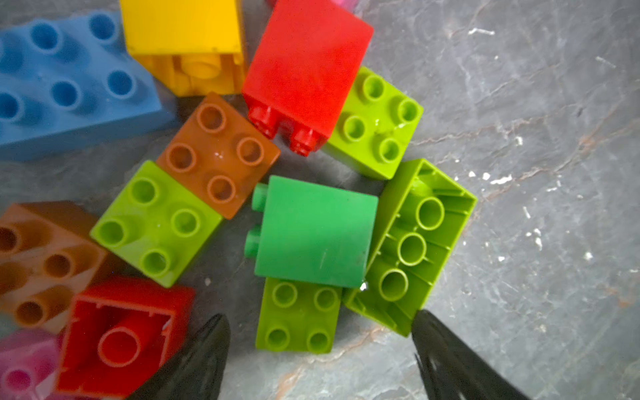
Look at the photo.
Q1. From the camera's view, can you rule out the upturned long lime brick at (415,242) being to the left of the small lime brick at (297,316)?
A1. Yes

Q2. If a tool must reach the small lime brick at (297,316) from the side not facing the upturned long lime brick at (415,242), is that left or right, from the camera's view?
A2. Left

